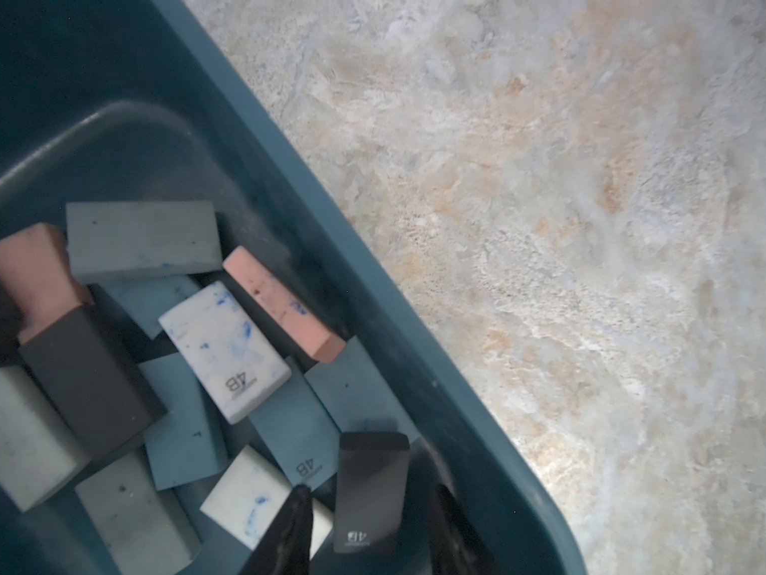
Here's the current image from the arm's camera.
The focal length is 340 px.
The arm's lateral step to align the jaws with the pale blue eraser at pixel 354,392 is 0.7 centimetres to the left.
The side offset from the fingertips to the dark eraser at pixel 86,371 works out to 9.4 centimetres to the left.
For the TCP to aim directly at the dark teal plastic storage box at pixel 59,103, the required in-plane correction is 11.2 centimetres to the left and 9.4 centimetres up.
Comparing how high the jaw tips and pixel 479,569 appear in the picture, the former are higher.
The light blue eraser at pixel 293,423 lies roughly 4.3 centimetres from the fingertips.
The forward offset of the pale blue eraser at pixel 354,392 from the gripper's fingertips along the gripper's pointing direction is 3.8 centimetres.
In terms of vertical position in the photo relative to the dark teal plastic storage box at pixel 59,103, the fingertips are further down.
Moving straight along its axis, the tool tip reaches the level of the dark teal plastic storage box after 7.7 centimetres.
